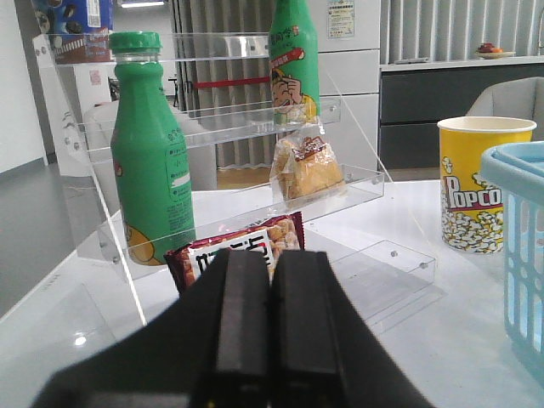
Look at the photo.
camera to the point at (482, 318) distance pls
Give it in m.
Answer: 0.447 m
Give the pixel coordinates of the bread. Answer N/A if you can't see it.
Answer: (308, 167)
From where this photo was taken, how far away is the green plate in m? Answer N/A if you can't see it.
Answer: N/A
